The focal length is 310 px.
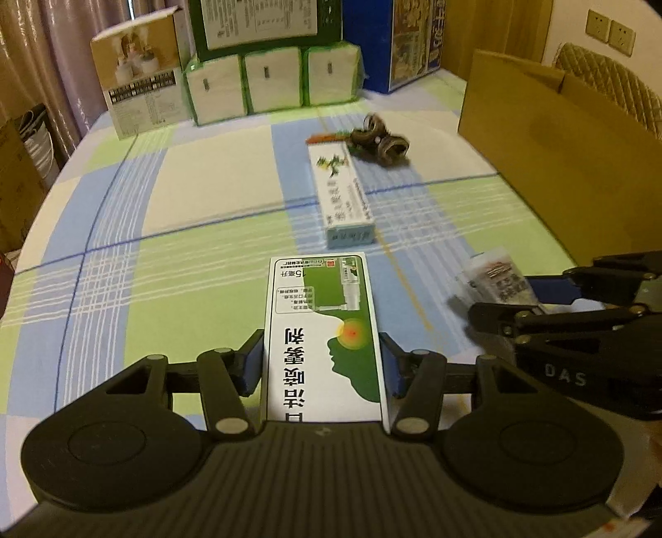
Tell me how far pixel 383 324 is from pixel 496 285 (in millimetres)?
80

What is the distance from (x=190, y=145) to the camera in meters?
0.366

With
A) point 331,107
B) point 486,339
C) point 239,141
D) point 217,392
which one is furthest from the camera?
point 331,107

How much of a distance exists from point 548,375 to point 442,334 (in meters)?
0.107

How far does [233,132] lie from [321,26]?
0.642ft

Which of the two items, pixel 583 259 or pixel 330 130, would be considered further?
pixel 330 130

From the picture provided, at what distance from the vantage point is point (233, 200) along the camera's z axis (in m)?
0.292

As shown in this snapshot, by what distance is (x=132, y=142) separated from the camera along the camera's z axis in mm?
387

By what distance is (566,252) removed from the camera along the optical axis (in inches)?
9.59

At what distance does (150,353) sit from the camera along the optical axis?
0.624ft

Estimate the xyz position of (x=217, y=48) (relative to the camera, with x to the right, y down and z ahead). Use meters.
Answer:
(-0.139, -0.285, 0.320)

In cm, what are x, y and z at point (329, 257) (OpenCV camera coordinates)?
(0.4, -0.3, 17.2)

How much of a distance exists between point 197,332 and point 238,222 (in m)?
0.112

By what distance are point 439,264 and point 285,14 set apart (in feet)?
1.198

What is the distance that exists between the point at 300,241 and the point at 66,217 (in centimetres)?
30.8

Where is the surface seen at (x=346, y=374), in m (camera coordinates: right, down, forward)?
(0.010, 0.048, 0.129)

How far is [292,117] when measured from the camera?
40.3cm

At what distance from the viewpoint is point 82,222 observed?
280mm

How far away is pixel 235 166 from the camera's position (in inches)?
12.95

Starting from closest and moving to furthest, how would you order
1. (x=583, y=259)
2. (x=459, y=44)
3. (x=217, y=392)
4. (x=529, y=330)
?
(x=217, y=392), (x=529, y=330), (x=583, y=259), (x=459, y=44)

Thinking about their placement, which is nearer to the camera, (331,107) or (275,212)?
(275,212)

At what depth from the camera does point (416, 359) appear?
0.107 meters

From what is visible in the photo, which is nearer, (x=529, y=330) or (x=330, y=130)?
(x=529, y=330)
